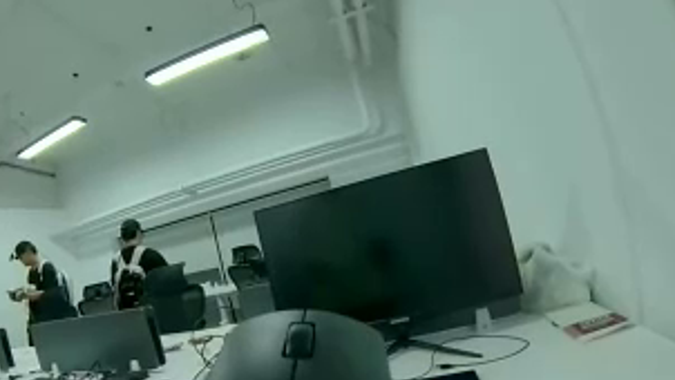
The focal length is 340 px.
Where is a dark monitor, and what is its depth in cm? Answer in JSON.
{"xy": [412, 244], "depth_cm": 76.5}
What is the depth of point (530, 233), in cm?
112.7
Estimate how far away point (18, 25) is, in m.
2.13
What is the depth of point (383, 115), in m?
3.40
